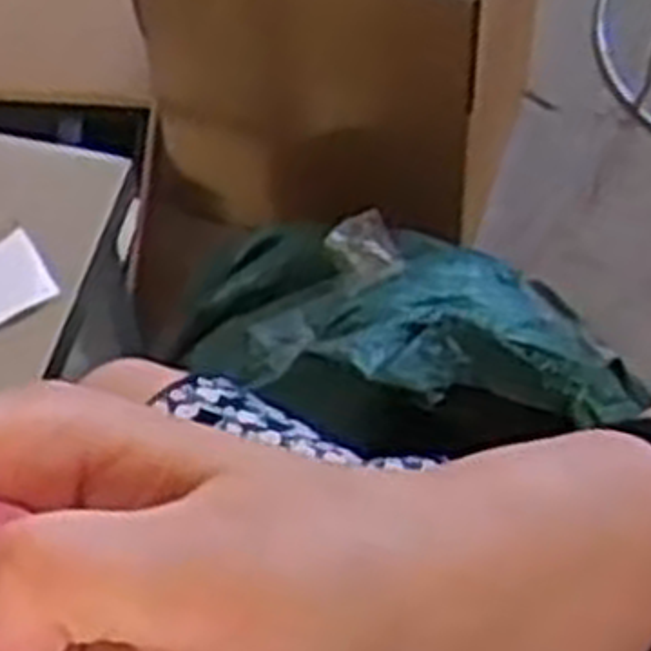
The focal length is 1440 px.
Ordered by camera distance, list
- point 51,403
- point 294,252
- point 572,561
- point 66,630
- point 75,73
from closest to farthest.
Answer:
point 66,630
point 51,403
point 572,561
point 294,252
point 75,73

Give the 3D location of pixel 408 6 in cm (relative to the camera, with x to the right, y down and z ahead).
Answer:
(6.4, -24.8, 110.5)

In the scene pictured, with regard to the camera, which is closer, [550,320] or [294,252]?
[550,320]

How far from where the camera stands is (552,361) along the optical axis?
3.357ft

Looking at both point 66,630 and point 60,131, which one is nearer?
point 66,630

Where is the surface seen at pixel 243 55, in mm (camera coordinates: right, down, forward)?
(-71, -233, 1235)

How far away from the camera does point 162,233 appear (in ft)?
5.130

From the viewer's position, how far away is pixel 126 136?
154.0 centimetres

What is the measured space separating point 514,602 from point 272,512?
2.88 inches

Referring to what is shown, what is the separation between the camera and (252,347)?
1.069 metres

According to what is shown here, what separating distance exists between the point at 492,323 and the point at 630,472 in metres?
0.677

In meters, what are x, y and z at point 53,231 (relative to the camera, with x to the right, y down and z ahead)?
(-0.168, -0.059, 0.906)

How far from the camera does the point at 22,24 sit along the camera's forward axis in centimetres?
154.0

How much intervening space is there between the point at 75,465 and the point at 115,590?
31 millimetres

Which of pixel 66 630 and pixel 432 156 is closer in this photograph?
pixel 66 630

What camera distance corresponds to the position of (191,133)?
4.660ft

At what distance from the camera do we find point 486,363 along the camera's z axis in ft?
3.266

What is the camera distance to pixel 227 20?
1.196 m

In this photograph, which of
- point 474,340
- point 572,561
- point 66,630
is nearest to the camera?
point 66,630

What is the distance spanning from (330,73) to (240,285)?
19.3 cm

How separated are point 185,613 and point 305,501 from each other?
3.5 cm

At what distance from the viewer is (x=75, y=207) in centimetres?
91.6

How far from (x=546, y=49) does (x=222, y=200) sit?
43.5cm
